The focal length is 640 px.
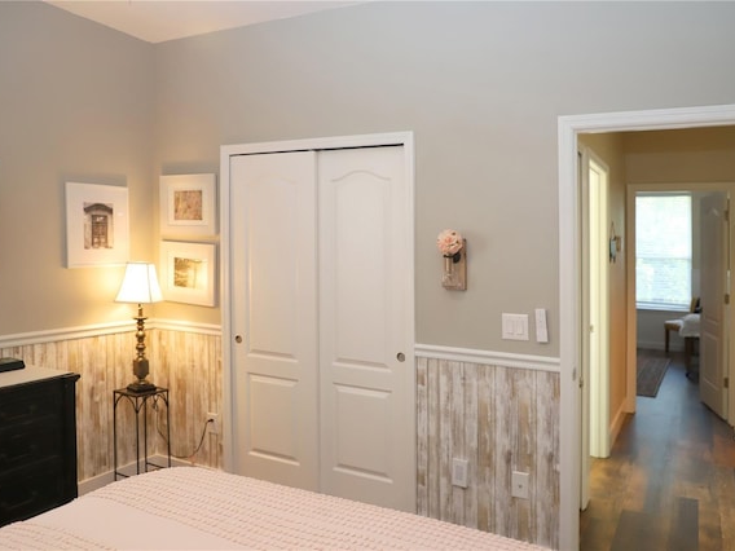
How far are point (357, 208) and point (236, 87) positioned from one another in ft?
3.64

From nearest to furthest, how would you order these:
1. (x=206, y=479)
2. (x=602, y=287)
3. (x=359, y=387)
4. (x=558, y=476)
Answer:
(x=206, y=479), (x=558, y=476), (x=359, y=387), (x=602, y=287)

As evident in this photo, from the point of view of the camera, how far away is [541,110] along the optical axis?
2.94m

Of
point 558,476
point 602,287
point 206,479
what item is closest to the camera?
point 206,479

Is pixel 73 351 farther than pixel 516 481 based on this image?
Yes

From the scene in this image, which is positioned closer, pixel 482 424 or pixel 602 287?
pixel 482 424

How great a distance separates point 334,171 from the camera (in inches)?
139

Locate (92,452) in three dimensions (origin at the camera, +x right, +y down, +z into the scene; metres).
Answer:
(-1.63, 1.05, 3.82)

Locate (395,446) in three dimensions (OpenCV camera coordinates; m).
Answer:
(0.15, 0.91, 3.39)

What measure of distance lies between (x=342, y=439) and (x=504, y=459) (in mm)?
937

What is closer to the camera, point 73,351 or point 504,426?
point 504,426

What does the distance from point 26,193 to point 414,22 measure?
7.30 ft

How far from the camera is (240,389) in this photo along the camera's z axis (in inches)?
154

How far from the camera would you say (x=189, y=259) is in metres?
4.02

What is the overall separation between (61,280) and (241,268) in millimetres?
994

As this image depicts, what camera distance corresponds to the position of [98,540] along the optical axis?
1.77m

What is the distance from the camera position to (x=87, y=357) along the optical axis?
3.79 meters

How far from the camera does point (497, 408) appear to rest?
10.2 feet

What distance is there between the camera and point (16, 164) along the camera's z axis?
11.1ft

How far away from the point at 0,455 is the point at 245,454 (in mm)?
1390

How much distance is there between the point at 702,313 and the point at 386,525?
5.34 m

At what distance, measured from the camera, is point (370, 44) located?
3.36 m

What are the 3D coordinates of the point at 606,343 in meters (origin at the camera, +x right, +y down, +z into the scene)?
(1.69, 0.48, 4.53)
